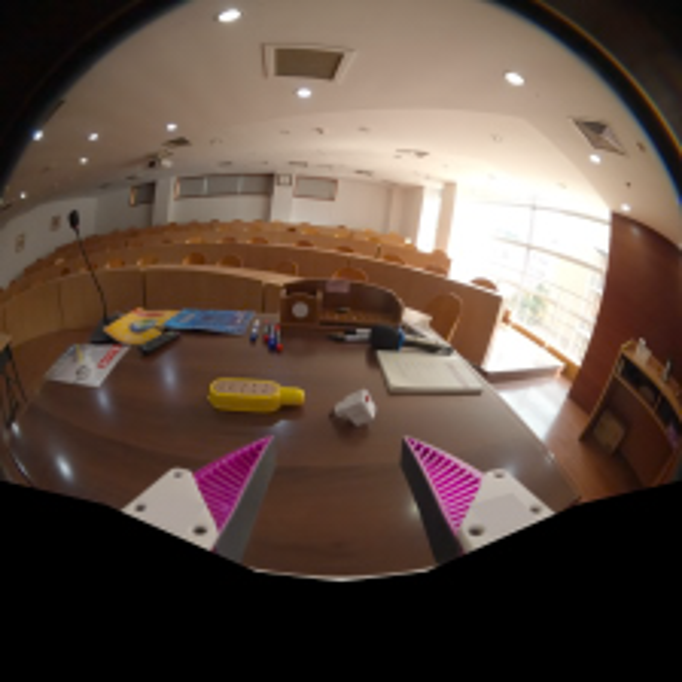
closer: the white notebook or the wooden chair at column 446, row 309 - the white notebook
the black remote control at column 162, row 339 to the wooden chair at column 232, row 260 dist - 275.6 centimetres
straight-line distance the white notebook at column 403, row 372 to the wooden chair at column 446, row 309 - 179.0 centimetres
